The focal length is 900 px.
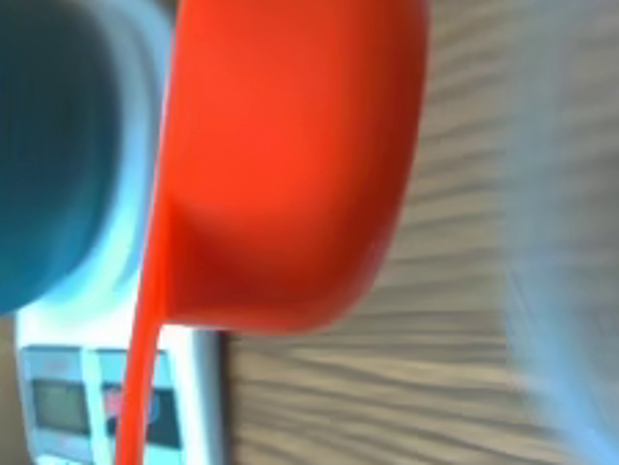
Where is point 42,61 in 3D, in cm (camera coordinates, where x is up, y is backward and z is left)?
(6.0, -30.4, 9.4)

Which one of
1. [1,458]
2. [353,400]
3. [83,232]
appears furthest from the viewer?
[1,458]

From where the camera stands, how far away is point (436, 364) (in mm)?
275

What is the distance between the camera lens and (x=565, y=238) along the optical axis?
0.25 meters

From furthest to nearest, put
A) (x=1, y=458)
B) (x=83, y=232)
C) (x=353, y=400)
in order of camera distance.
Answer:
(x=1, y=458)
(x=83, y=232)
(x=353, y=400)

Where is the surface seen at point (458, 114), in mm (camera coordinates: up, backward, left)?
(35, -273, -42)

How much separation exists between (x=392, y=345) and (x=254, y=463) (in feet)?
0.27

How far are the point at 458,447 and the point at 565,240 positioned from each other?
2.66 inches

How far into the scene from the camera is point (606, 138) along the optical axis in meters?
0.24

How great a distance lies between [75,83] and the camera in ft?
1.04

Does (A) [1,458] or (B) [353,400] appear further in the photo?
(A) [1,458]

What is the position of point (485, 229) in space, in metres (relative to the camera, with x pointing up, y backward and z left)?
(0.001, -0.264, -0.048)

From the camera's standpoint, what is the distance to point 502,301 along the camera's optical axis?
26.0 cm

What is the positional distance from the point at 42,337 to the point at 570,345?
0.27 m

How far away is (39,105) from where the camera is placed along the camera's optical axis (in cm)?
30.0

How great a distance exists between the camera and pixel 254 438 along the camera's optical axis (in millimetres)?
336

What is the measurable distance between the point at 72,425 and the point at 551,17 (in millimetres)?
276

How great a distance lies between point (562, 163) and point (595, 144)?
1.0 centimetres

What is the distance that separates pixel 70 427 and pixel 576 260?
25.6cm

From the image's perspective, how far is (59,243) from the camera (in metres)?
0.33

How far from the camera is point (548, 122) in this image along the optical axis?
25.1 cm

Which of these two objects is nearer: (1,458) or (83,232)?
(83,232)
